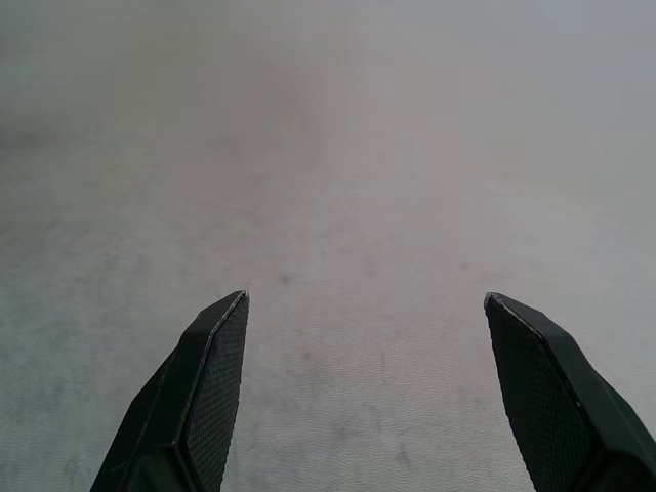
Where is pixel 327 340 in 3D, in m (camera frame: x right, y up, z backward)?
(0.002, -0.039, -0.163)

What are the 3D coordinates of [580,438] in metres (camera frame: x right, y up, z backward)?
(0.042, -0.031, -0.064)

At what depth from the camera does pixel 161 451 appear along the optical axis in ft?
0.192

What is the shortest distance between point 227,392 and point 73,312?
117 millimetres

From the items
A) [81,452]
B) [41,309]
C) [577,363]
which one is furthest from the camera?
[41,309]

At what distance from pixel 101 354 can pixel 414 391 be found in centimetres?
12.0

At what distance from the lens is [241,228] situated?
194 mm

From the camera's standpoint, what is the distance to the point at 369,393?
15.1cm

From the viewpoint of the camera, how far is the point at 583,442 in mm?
63

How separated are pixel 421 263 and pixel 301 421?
0.089 metres

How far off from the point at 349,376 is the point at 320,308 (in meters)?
0.032

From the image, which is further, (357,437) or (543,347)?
(357,437)

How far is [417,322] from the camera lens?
169 mm

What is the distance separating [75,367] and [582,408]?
0.530 ft

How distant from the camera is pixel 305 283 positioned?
0.589 feet

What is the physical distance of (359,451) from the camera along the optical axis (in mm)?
138

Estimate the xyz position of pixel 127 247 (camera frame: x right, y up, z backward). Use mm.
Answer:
(-89, -2, -184)

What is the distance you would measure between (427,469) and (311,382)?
50 mm

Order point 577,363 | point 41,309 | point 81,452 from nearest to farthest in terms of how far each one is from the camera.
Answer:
1. point 577,363
2. point 81,452
3. point 41,309

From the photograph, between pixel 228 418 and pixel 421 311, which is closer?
pixel 228 418

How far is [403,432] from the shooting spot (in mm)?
142

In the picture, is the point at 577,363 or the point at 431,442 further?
the point at 431,442

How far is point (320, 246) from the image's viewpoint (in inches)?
7.54
